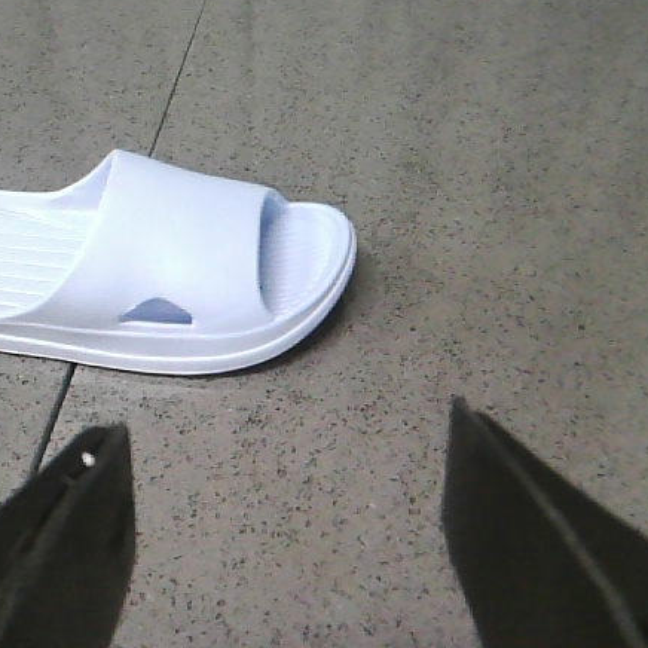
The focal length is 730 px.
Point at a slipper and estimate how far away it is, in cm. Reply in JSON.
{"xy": [149, 268], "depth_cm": 31.5}
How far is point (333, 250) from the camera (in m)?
0.348
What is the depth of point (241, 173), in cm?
43.7
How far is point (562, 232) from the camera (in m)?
0.409
